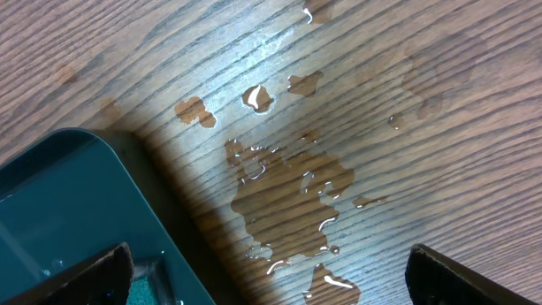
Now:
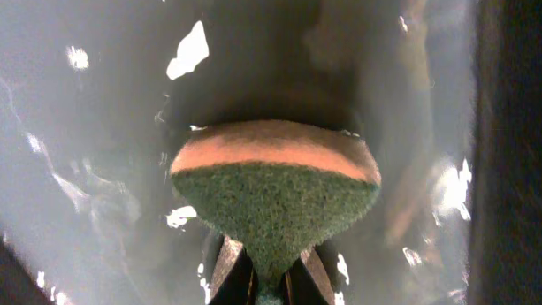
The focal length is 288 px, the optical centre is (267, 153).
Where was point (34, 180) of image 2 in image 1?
out of view
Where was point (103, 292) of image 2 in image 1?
out of view
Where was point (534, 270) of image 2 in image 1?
out of view
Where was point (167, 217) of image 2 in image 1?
out of view
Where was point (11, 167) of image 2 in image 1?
out of view
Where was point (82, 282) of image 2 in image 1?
out of view
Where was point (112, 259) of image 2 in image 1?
out of view
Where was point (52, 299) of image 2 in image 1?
out of view
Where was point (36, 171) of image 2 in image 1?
out of view
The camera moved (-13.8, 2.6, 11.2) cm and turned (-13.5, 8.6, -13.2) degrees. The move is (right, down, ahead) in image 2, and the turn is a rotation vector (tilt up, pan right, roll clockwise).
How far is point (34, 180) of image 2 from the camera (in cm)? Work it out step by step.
Same point in image 1: out of view, so can't triangulate
Depth by eye: about 9.8 cm
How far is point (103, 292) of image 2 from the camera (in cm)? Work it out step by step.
Same point in image 1: out of view, so can't triangulate
Depth by eye: about 12.3 cm
